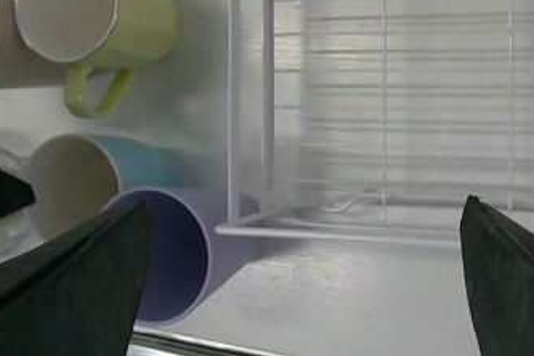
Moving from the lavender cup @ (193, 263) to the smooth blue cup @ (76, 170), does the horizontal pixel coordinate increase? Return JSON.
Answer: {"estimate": "no"}
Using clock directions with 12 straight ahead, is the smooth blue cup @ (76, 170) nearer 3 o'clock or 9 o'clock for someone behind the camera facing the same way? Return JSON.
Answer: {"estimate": "9 o'clock"}
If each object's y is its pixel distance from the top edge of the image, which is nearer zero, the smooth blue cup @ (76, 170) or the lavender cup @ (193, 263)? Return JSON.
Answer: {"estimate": "the smooth blue cup"}
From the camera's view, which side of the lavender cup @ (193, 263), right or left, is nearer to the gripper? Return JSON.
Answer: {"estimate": "right"}
